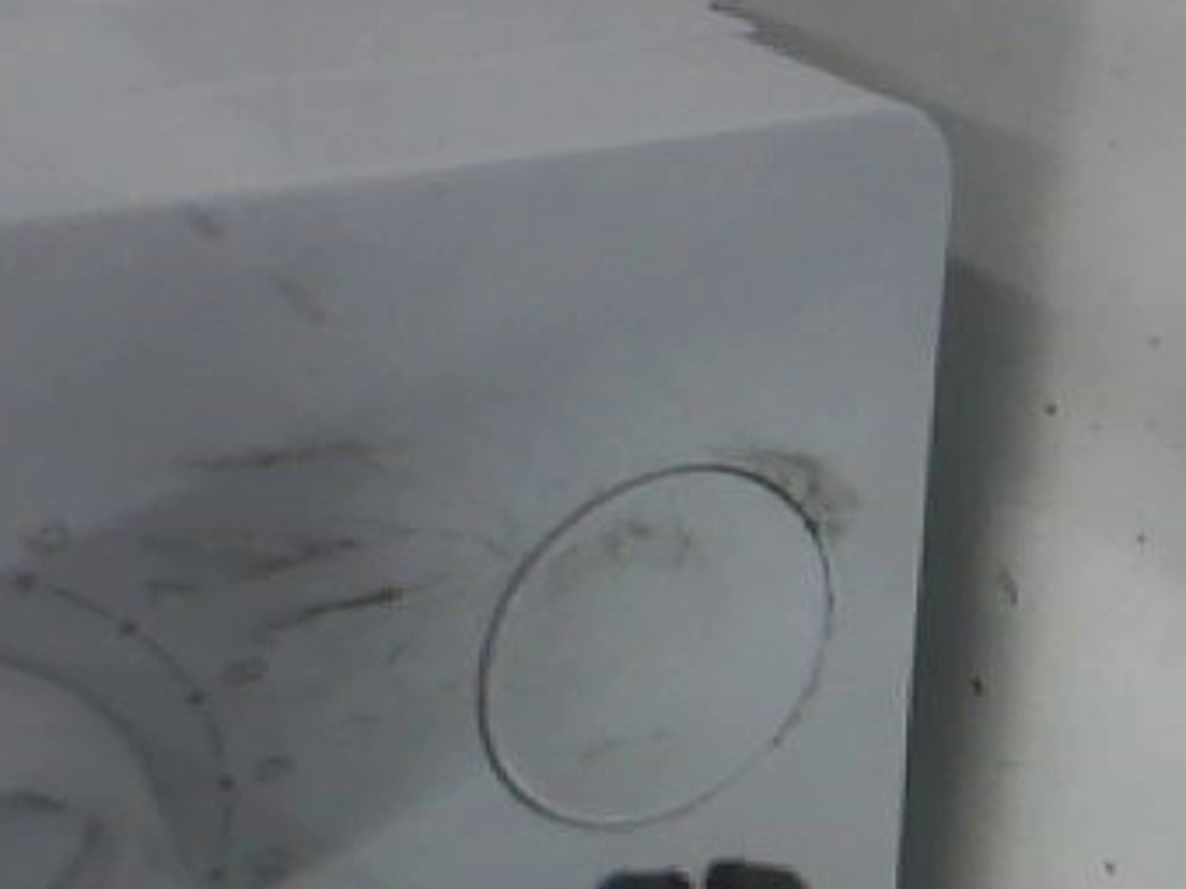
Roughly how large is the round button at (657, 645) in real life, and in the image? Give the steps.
Actual span ≈ 3.5 cm
Endpoints: (513, 790), (795, 507)
Span in the image = √((795 − 513)² + (790 − 507)²) = 400 px
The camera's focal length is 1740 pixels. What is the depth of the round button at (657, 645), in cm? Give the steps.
Depth = focal length × actual span / span in the image = 1740 × 3.5 / 400 = 15.2 cm
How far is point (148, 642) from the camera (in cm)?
12.8
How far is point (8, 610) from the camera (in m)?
0.122
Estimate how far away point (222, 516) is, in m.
0.127
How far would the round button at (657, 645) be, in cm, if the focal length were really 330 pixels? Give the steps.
Depth = focal length × actual span / span in the image = 330 × 3.5 / 400 = 2.9 cm
